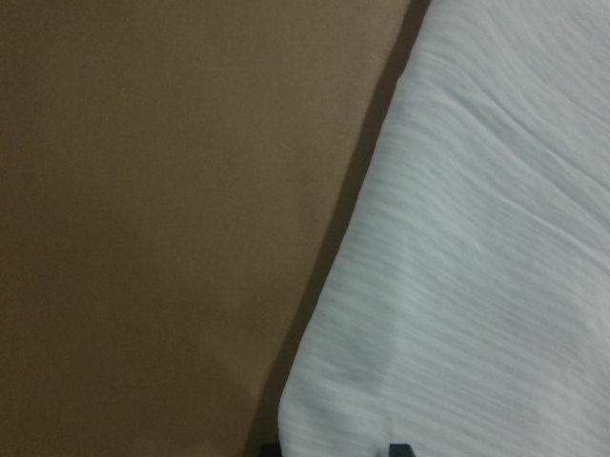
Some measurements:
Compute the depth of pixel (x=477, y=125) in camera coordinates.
174 millimeters.

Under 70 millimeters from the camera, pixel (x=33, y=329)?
Nope.

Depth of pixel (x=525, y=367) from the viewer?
177 millimeters.

